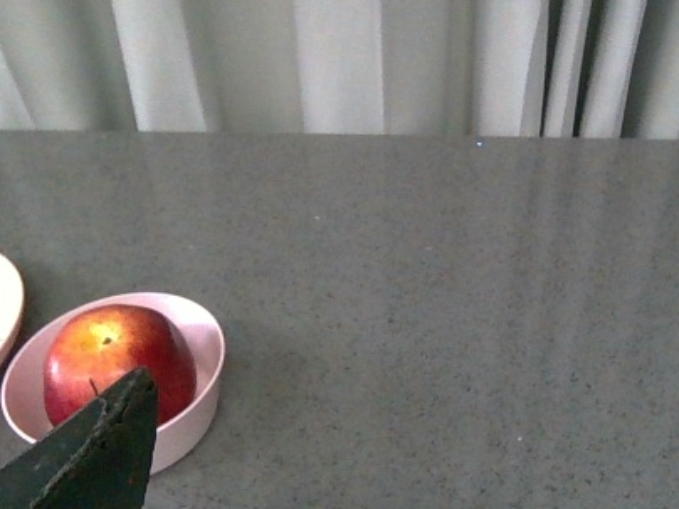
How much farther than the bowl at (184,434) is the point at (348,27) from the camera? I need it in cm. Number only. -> 29.1
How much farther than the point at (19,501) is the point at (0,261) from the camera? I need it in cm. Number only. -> 43.4
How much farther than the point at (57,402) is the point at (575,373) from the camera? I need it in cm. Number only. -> 7.4
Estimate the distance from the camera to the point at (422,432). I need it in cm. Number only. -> 39.1
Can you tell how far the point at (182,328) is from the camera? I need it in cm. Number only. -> 43.2
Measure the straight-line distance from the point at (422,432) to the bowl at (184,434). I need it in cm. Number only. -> 13.4
